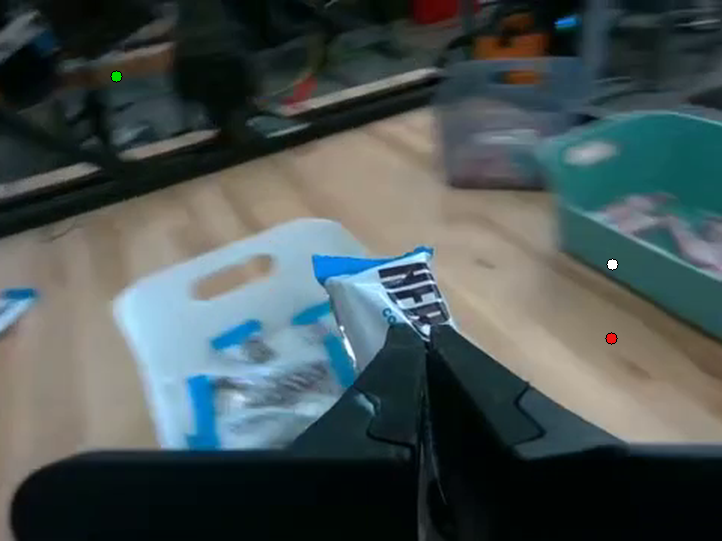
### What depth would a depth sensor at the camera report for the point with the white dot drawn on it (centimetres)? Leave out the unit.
34.0

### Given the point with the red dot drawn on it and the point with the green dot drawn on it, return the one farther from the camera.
point with the green dot drawn on it

